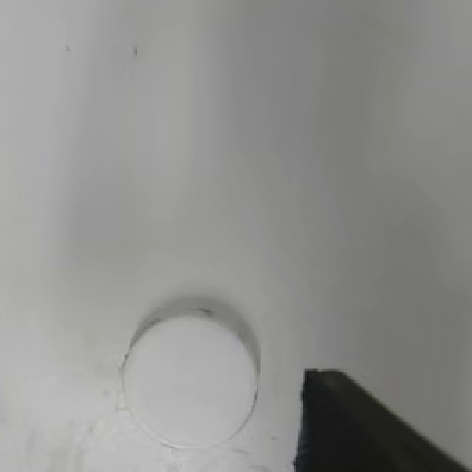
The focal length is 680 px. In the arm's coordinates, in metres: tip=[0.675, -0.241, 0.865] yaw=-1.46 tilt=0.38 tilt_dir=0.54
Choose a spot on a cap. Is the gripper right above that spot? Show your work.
Cap: at (190, 382)
Where the gripper would land: (173, 345)
Gap right in the image: about 0.005 m
Gap up in the image: about -0.011 m
Image right, in the arm's axes = (cos(yaw), sin(yaw)) = (cos(-1.46), sin(-1.46)) = (0.111, -0.994)
Image up, in the arm's axes = (-sin(yaw), cos(yaw)) = (0.994, 0.111)
Move = gap right * image right + gap up * image up = 0.005 * (0.111, -0.994) + (-0.011) * (0.994, 0.111) = (-0.010, -0.006) m
Goal = tip + move = (0.675, -0.241) + (-0.010, -0.006) = (0.665, -0.247) m
Length of the move = sqrt((-0.010)^2 + (-0.006)^2) = 0.012 m
Lined up (within 0.02 m)? 0.012 < 0.02, so yes
